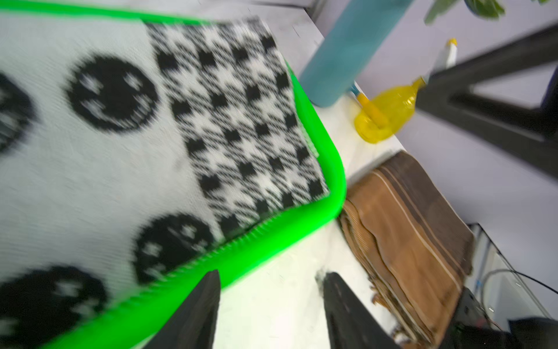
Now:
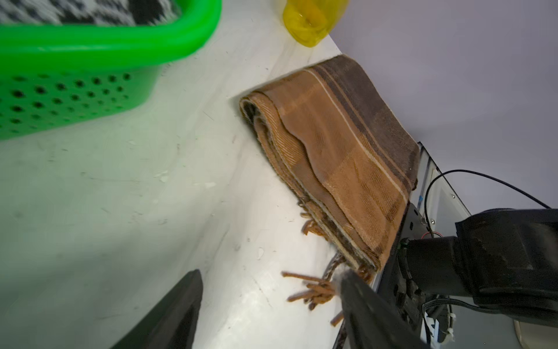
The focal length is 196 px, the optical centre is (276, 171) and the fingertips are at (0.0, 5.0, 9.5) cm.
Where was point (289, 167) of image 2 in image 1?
[363, 251]
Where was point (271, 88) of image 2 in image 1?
[352, 194]
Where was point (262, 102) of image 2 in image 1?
[348, 207]
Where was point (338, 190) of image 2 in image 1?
[399, 273]
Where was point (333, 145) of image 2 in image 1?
[396, 235]
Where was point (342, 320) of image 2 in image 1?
out of view
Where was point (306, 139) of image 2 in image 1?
[376, 232]
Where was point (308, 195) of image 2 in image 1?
[377, 274]
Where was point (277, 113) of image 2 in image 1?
[357, 214]
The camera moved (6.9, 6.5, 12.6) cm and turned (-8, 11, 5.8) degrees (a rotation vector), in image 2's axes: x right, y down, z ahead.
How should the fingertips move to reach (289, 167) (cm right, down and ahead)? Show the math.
Match in image 1: (363, 251)
Lens distortion: small, but non-square pixels can throw off triangulation
Depth by eye ≈ 21.0 cm
Right of the camera = (x - centre x) × depth / focal length = (289 - 276) × 21.0 / 196 = 1.4 cm
Down from the camera = (y - centre y) × depth / focal length = (167 - 171) × 21.0 / 196 = -0.4 cm
From the fingertips = (right, down, depth) - fingertips = (1.4, -0.4, 21.0) - (0.0, 5.0, 9.5) = (1.4, -5.4, 11.5) cm
Between the fingers? no
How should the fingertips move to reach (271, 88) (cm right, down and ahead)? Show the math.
Match in image 1: (352, 194)
Lens distortion: small, but non-square pixels can throw off triangulation
Depth by eye ≈ 21.8 cm
Right of the camera ≈ -0.5 cm
Down from the camera ≈ -8.7 cm
From the fingertips = (right, down, depth) - fingertips = (-0.5, -8.7, 21.8) - (0.0, 5.0, 9.5) = (-0.5, -13.7, 12.3) cm
Between the fingers? no
